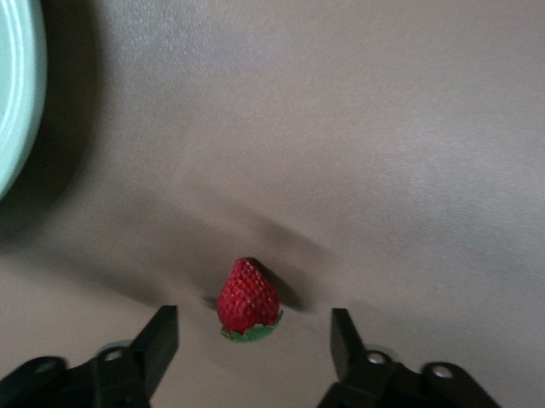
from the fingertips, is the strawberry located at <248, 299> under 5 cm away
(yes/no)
yes
